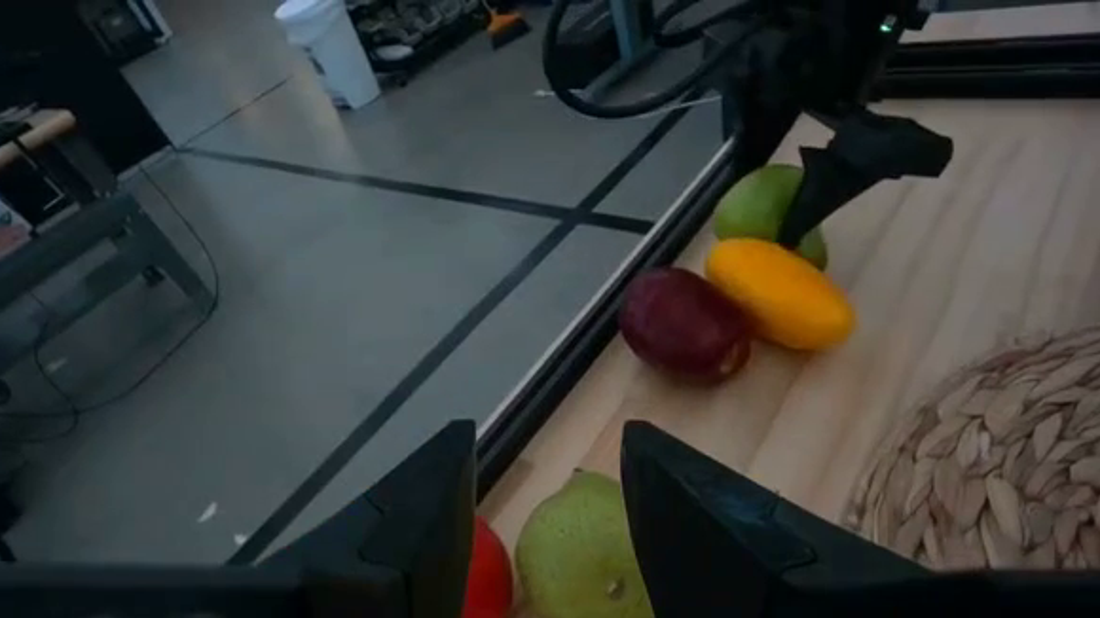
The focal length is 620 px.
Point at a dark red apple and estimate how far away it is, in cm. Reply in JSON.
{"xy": [685, 328], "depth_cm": 37.3}
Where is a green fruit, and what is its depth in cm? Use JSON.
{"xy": [577, 562], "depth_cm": 27.3}
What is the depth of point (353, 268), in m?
2.35
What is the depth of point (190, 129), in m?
4.16
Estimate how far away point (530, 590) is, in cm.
28.6
